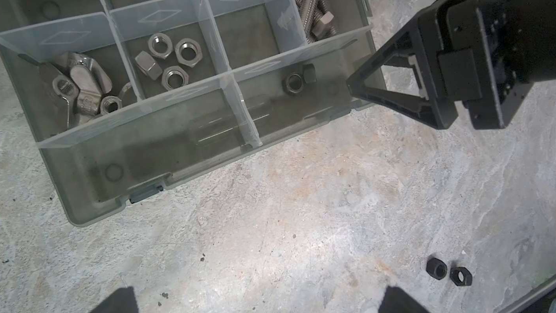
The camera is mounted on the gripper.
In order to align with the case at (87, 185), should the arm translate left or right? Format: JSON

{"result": "left"}

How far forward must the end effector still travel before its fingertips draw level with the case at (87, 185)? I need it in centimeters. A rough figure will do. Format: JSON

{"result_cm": 13}

